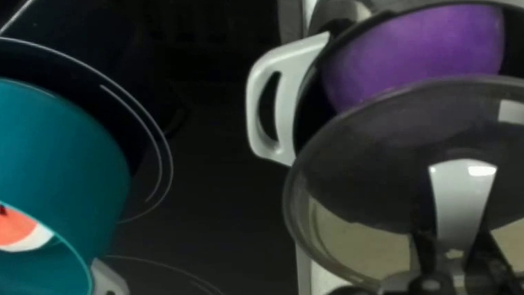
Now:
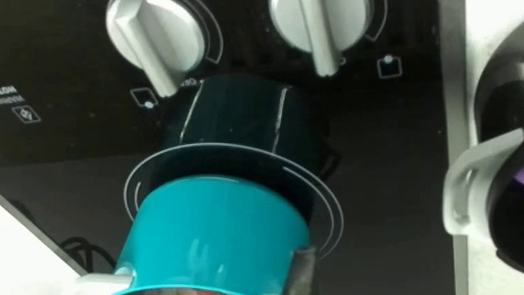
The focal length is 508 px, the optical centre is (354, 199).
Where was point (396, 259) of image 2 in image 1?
[235, 223]
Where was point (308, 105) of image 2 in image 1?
[130, 10]
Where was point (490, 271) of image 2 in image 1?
hidden
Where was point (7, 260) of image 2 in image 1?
out of view
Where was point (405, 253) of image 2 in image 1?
[244, 217]
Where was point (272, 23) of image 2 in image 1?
out of view
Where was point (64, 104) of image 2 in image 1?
out of view
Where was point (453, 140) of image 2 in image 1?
hidden
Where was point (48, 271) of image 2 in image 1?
out of view
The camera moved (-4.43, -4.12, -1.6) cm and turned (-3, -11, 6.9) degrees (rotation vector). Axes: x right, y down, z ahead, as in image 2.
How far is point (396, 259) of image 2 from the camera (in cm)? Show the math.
Match in image 1: (235, 223)
Lens distortion: small
Without the rotation = (235, 223) rotated by (3, 11, -6.9) degrees = (337, 204)
Disparity in x = 337 − 396 = -59 px
Pixels from centre = 337 − 354 = -17 px
Depth = (focal length × move right − pixels from centre × move ahead) ÷ disparity = (508 × (-4.43) − (-17) × (-1.6)) ÷ (-59) = (-2250.44 − 27.2) ÷ (-59) = -2277.64 ÷ (-59) = 38.6 cm
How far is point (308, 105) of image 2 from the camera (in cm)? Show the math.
Match in image 1: (130, 10)
Lens distortion: small
Without the rotation = (130, 10) rotated by (3, 11, -6.9) degrees = (214, 14)
Disparity in x = 214 − 308 = -94 px
Pixels from centre = 214 − 354 = -140 px
Depth = (focal length × move right − pixels from centre × move ahead) ÷ disparity = (508 × (-4.43) − (-140) × (-1.6)) ÷ (-94) = (-2250.44 − 224) ÷ (-94) = -2474.44 ÷ (-94) = 26.3 cm
